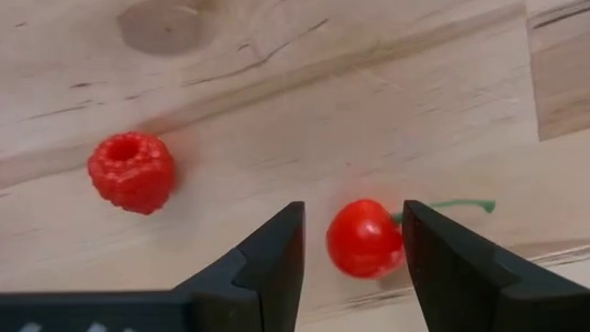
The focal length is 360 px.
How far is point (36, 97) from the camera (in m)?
0.114
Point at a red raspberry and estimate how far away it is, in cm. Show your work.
Position in the image: (131, 163)
Edges: (131, 132), (131, 210)
Span in the image = 210 - 132 = 78 px
Real span: about 2.3 cm
Depth = focal length * real span / span in the image = 360 * 2.3 / 78 = 10.6 cm
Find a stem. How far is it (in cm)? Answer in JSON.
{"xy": [487, 204], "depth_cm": 12.4}
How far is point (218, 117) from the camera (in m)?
0.115
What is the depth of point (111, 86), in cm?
11.3
